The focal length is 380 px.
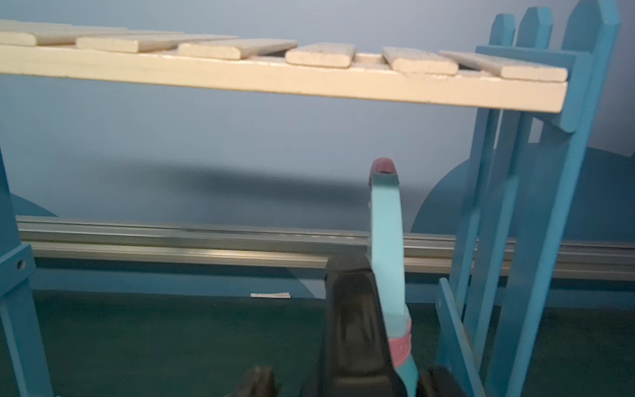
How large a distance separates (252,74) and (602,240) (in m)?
0.523

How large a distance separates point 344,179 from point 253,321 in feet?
0.608

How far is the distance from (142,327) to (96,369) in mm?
61

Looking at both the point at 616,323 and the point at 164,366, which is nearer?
the point at 164,366

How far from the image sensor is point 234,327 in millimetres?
439

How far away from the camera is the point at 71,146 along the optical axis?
0.449 m

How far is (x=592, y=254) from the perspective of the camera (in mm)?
427

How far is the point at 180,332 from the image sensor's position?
43.1cm

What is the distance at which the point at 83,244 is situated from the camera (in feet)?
1.435

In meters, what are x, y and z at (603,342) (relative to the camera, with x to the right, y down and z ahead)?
(0.333, 0.155, 0.426)

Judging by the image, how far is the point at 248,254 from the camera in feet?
1.421

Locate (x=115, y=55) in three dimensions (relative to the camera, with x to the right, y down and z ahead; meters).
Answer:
(-0.061, -0.041, 0.117)

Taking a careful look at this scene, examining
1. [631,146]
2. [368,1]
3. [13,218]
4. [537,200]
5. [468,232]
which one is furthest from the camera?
[631,146]

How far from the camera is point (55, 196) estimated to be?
0.468 m

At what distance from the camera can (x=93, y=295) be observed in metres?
0.481

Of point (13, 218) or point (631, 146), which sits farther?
point (631, 146)

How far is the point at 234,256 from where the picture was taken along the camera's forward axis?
430 mm

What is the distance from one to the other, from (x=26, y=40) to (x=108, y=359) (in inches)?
14.05

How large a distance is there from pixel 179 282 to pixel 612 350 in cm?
50.8

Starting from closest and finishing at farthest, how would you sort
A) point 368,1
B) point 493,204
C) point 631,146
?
point 493,204
point 368,1
point 631,146

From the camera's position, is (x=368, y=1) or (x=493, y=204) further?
(x=368, y=1)

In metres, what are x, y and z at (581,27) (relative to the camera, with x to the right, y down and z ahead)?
(0.084, -0.051, 0.113)

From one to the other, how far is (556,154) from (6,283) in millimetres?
311
